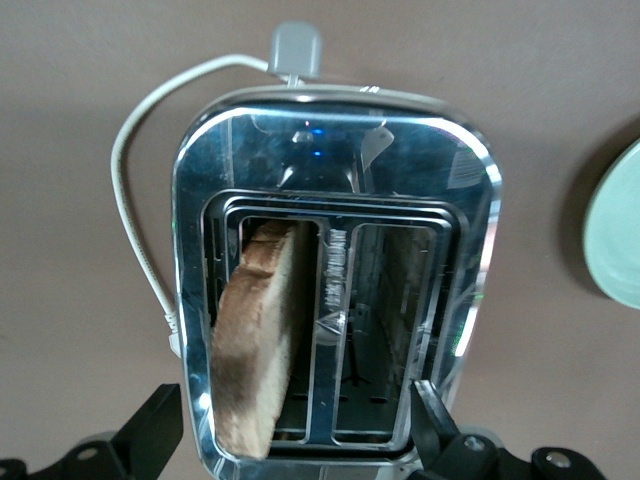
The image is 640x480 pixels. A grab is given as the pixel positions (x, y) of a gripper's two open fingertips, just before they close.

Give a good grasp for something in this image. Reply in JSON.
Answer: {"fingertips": [[199, 354], [302, 357]]}

